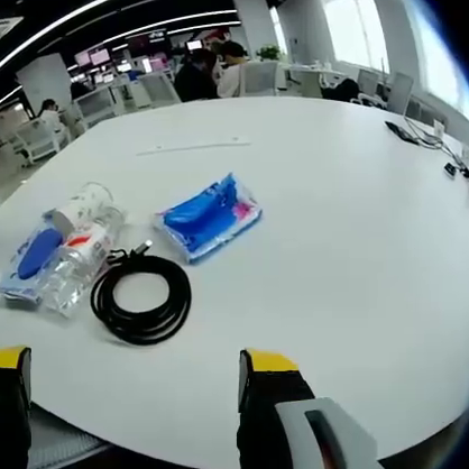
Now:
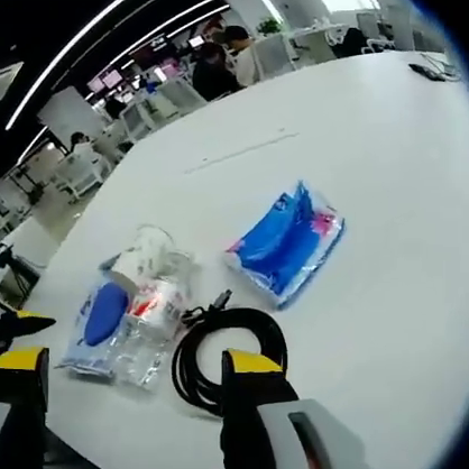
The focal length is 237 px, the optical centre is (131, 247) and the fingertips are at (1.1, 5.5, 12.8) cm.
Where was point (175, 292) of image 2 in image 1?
[105, 235]
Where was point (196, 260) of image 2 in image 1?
[128, 219]
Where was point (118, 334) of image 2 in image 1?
[48, 266]
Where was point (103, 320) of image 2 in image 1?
[37, 259]
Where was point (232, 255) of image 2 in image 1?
[159, 217]
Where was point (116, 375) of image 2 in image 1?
[41, 302]
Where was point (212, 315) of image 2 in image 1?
[132, 260]
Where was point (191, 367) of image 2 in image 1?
[107, 298]
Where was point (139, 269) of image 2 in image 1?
[79, 214]
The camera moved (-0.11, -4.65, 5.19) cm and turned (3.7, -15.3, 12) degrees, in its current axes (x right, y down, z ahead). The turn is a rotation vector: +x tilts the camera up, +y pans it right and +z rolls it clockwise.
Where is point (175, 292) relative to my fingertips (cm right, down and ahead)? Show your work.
Match in image 1: (105, 235)
Lens distortion: small
Without the rotation = (105, 235) rotated by (-3.7, 15.3, -12) degrees = (168, 249)
Shift in y = 249 − 292 = -43 px
Pixels from centre = 249 − 247 = 2 px
Depth = (focal length × move down − pixels from centre × move ahead) / shift = (237 × (-4.65) − 2 × 5.19) / (-43) = (-1102.05 − 10.38) / (-43) = -1112.43 / (-43) = 25.9 cm
Right of the camera ≈ 4.9 cm
Down from the camera ≈ 5.0 cm
Offset = (right, down, depth) − fingertips = (4.9, 5.0, 25.9) − (1.1, 5.5, 12.8) = (3.8, -0.5, 13.1) cm
Would closing now pinch that exact spot? no
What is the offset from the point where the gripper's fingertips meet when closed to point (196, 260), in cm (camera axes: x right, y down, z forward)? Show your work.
Match in image 1: (128, 219)
Lens distortion: small
Without the rotation = (128, 219) rotated by (-3.7, 15.3, -12) degrees = (188, 228)
Shift in y = 228 − 260 = -32 px
Pixels from centre = 228 − 247 = -19 px
Depth = (focal length × move down − pixels from centre × move ahead) / shift = (237 × (-4.65) − (-19) × 5.19) / (-32) = (-1102.05 − (-98.61)) / (-32) = -1003.44 / (-32) = 31.4 cm
Right of the camera ≈ 8.9 cm
Down from the camera ≈ 1.7 cm
Offset = (right, down, depth) − fingertips = (8.9, 1.7, 31.4) − (1.1, 5.5, 12.8) = (7.8, -3.8, 18.6) cm
Would closing now pinch that exact spot? no
